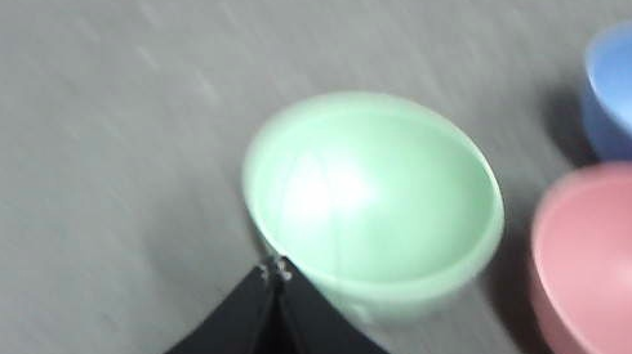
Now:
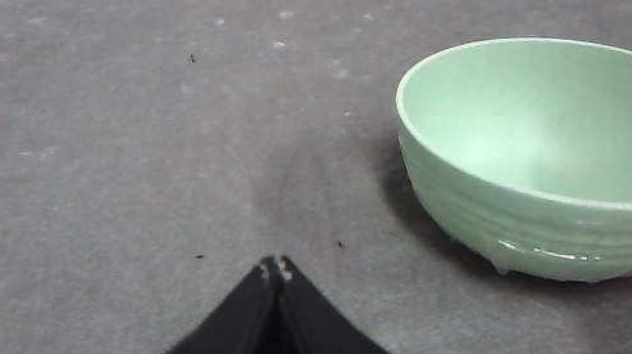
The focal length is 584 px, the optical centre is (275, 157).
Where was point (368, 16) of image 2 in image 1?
[234, 21]
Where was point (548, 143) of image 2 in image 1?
[372, 181]
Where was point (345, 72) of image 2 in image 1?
[216, 99]
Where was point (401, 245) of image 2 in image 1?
hidden
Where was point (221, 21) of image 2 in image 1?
[95, 35]
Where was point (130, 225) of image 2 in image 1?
[47, 296]
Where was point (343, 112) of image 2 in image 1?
[216, 146]
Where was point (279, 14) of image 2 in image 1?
[150, 23]
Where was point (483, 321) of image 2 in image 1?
hidden
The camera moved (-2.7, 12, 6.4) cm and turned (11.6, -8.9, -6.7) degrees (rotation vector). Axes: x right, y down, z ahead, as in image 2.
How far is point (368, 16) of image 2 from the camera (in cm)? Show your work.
Same point in image 1: (234, 21)
Lens distortion: small
With the camera's turn undone = (234, 21) rotated by (-11.6, 8.9, 6.7) degrees = (334, 143)
Shift in y = 143 - 16 = 127 px
Pixels from centre = 143 - 157 = -14 px
Depth = (focal length * move down - pixels from centre * move ahead) / shift = (584 * 12 - (-14) * 6.4) / 127 = (7008 - (-89.6)) / 127 = 7097.6 / 127 = 55.9 cm
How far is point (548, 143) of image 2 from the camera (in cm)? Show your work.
Same point in image 1: (372, 181)
Lens distortion: small
With the camera's turn undone = (372, 181) rotated by (-11.6, 8.9, 6.7) degrees = (462, 323)
Shift in y = 323 - 143 = 180 px
Pixels from centre = 323 - 157 = 166 px
Depth = (focal length * move down - pixels from centre * move ahead) / shift = (584 * 12 - 166 * 6.4) / 180 = (7008 - 1062.4) / 180 = 5945.6 / 180 = 33.0 cm
